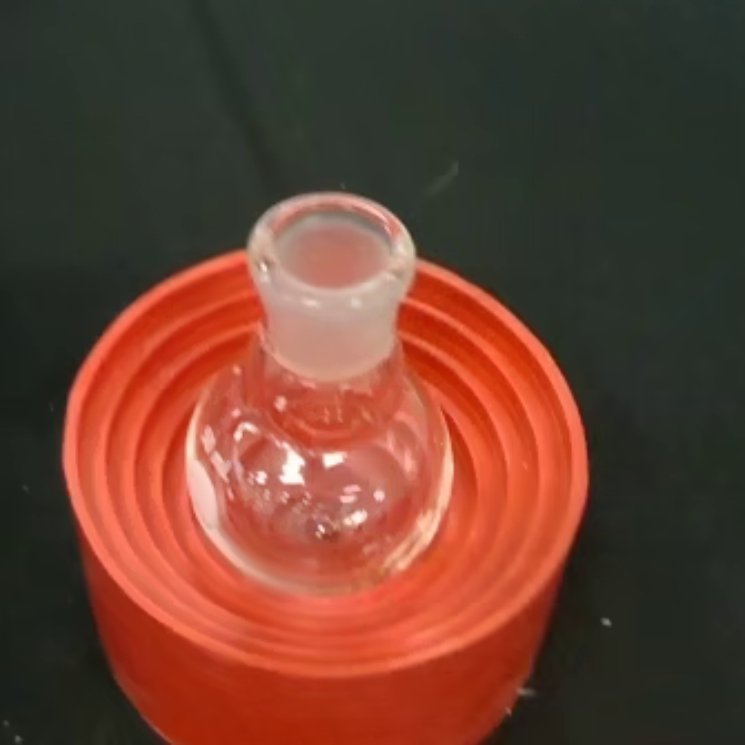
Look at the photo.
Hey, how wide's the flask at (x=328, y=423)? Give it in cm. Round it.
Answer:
4 cm
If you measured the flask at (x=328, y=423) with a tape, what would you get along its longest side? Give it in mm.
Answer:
71 mm
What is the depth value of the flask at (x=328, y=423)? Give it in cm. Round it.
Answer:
23 cm
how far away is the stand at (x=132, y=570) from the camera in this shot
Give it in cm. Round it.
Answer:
23 cm
